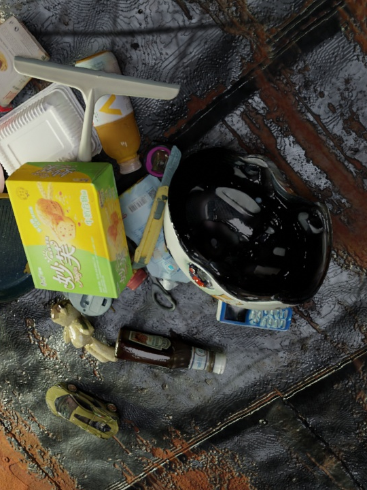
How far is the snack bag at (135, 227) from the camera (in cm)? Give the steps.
Endpoints: (147, 174), (180, 283)
True size: about 19.0 cm
Size in pixels = sqrt((180 - 147)^2 + (283 - 174)^2) = 114 px
Focal length: about 620 px
Distance = focal length * true size / size in pixels = 620 * 19.0 / 114 = 103.3 cm
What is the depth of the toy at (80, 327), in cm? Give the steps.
Endpoints: (57, 301), (115, 361)
True size: about 15.3 cm
Size in pixels = sqrt((115 - 57)^2 + (361 - 301)^2) = 83 px
Distance = focal length * true size / size in pixels = 620 * 15.3 / 83 = 114.3 cm
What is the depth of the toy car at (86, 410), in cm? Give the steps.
Endpoints: (46, 391), (119, 427)
True size: about 15.8 cm
Size in pixels = sqrt((119 - 46)^2 + (427 - 391)^2) = 81 px
Distance = focal length * true size / size in pixels = 620 * 15.8 / 81 = 120.9 cm
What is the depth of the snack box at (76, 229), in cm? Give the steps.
Endpoints: (69, 161), (69, 292)
True size: about 20.7 cm
Size in pixels = 292 - 161 = 131 px
Distance = focal length * true size / size in pixels = 620 * 20.7 / 131 = 98.0 cm
